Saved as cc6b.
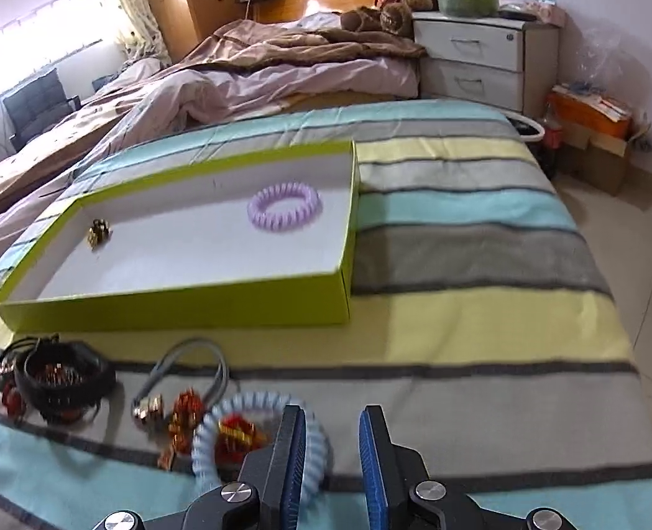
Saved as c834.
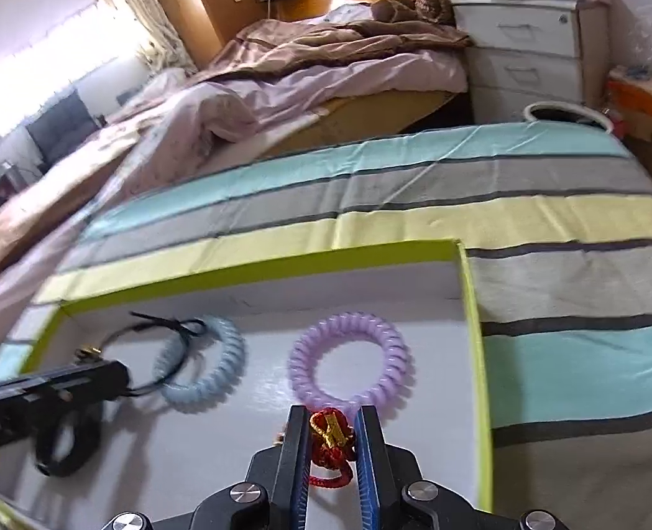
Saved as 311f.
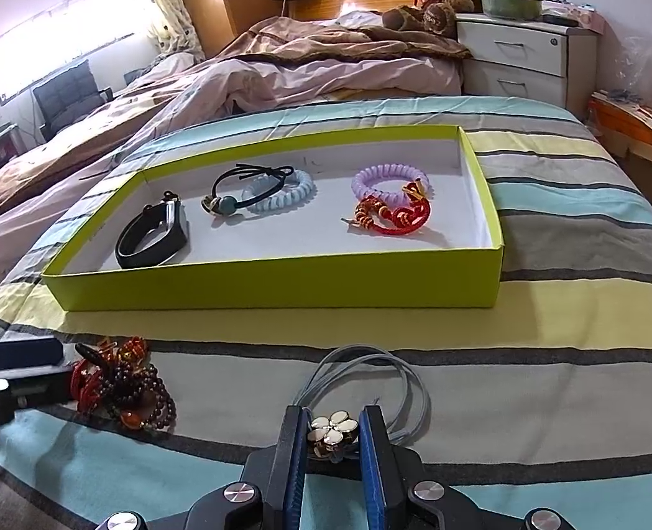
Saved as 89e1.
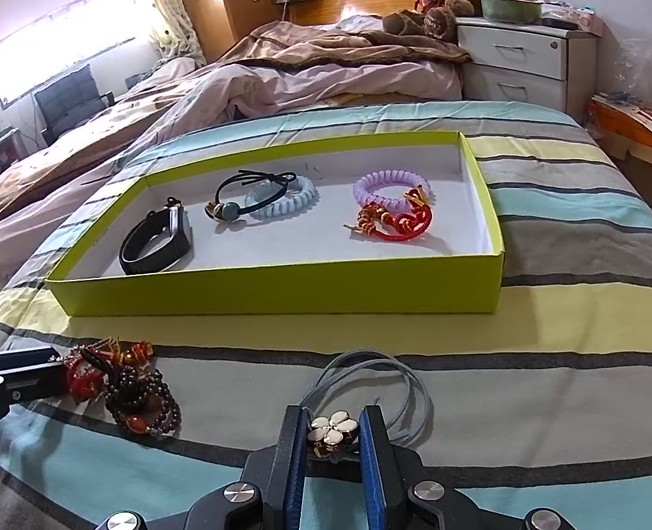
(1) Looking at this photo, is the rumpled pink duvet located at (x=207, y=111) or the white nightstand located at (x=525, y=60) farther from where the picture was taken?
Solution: white nightstand
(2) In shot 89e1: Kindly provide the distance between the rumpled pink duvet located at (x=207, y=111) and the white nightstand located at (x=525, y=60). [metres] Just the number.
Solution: 0.946
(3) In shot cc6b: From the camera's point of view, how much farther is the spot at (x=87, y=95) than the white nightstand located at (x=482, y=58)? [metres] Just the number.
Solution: 1.280
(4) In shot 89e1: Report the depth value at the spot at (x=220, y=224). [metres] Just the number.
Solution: 0.272
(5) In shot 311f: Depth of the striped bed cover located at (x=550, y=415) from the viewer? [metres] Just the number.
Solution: 0.117
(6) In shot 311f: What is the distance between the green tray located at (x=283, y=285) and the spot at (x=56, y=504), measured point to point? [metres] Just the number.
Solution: 0.152
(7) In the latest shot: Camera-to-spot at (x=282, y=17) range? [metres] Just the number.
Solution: 2.163
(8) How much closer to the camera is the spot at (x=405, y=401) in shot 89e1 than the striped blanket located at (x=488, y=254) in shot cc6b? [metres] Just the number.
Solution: 0.064
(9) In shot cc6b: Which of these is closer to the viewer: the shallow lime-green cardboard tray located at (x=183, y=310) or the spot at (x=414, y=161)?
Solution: shallow lime-green cardboard tray located at (x=183, y=310)
